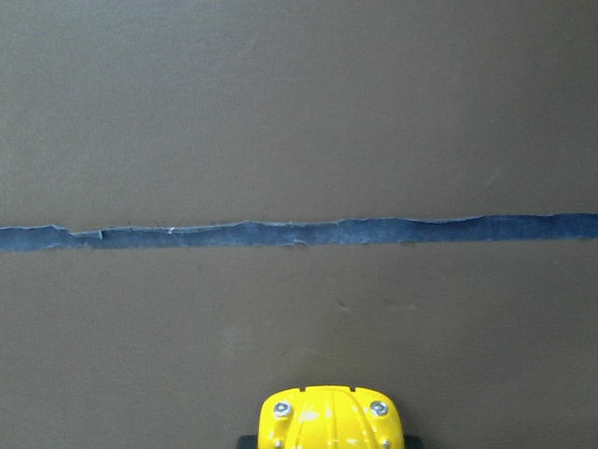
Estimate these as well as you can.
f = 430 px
depth of the surface at [202, 46]
Give it in millimetres.
174
Give the depth of the surface at [368, 246] relative to the camera. Give it in millimetres.
165
Guess how far the surface at [14, 123] is from the lens. Give it in millimetres.
169
How far is the surface at [185, 43] from where the picture was taken? Give it in millimetres.
175
Determine whether the surface at [560, 90] is located at a distance greater than 110 mm from the camera.
Yes
Say the depth of the surface at [110, 412]. Give it in millimetres.
157
